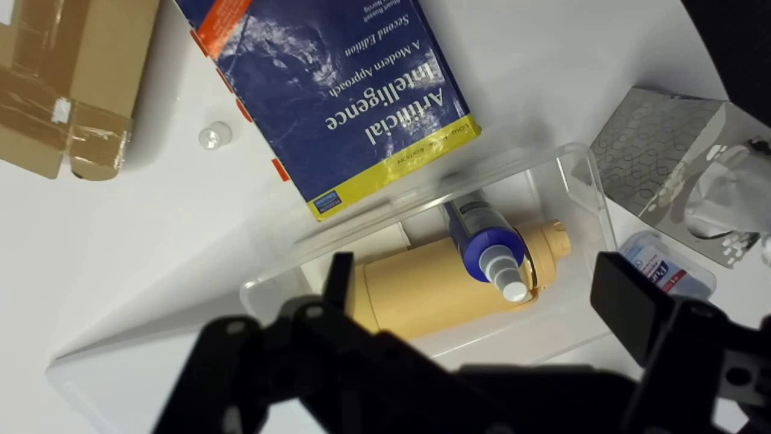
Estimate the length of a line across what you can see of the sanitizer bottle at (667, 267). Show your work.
Physical size ≈ 10.9 cm
Opposite edges: (627, 238), (709, 297)
Size in pixels = sqrt((709 - 627)^2 + (297 - 238)^2) = 101 px
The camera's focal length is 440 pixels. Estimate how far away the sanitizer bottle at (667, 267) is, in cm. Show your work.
Distance from the camera = focal length * physical size / size in pixels = 440 * 10.9 / 101 = 47.5 cm
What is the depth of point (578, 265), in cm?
51.8
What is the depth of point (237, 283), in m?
0.514
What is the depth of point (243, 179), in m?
0.470
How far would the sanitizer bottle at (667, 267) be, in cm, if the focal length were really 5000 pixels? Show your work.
Distance from the camera = focal length * physical size / size in pixels = 5000 * 10.9 / 101 = 539.6 cm
